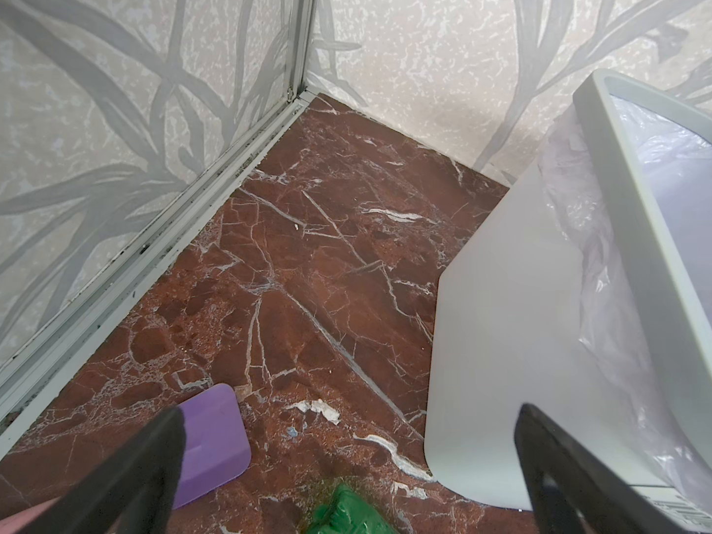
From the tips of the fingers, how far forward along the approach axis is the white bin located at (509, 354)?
12.2 cm.

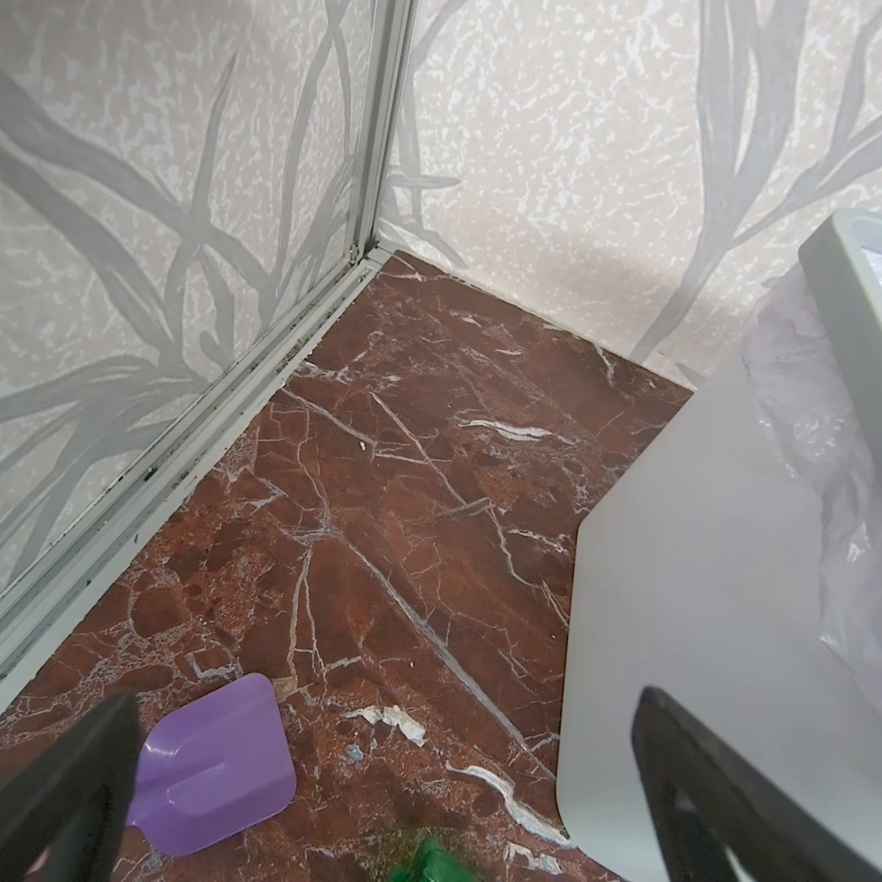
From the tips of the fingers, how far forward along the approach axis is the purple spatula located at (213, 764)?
12.3 cm.

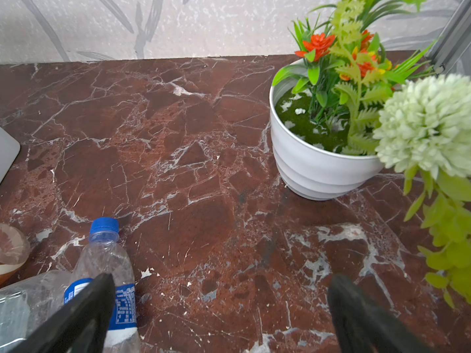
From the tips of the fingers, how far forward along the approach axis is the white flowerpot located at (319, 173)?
11.1 cm.

